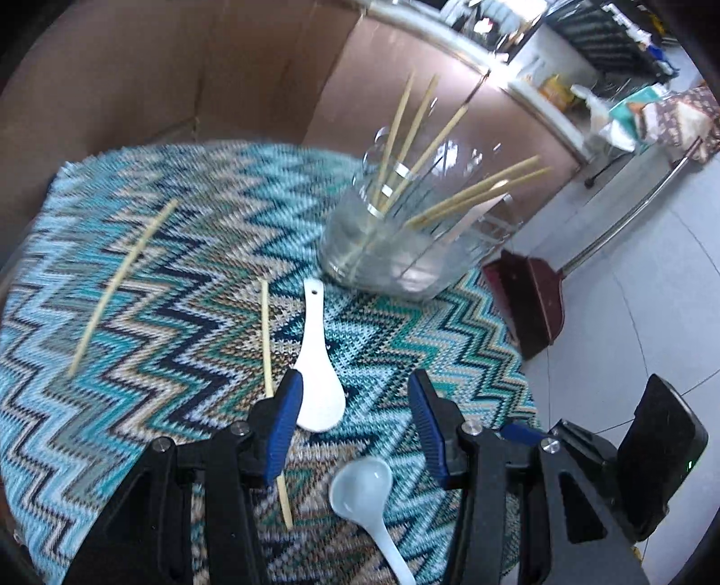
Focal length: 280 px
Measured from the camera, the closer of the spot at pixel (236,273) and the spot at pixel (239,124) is the spot at pixel (236,273).
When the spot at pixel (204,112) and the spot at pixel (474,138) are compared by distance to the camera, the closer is the spot at pixel (204,112).
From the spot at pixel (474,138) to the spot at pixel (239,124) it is 73 cm.
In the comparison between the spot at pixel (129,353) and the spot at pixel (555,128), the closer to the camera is the spot at pixel (129,353).
